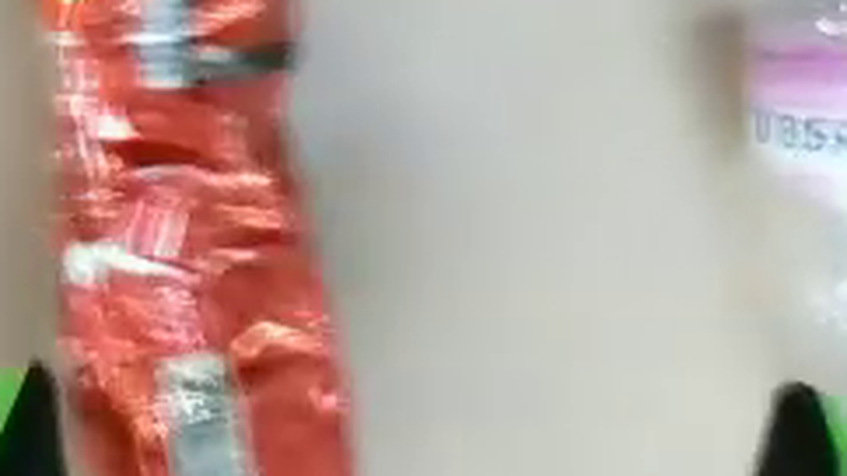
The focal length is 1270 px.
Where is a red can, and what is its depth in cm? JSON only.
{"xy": [194, 306], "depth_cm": 21.9}
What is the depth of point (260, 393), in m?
0.223
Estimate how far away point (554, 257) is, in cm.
28.4
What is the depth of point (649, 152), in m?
0.286
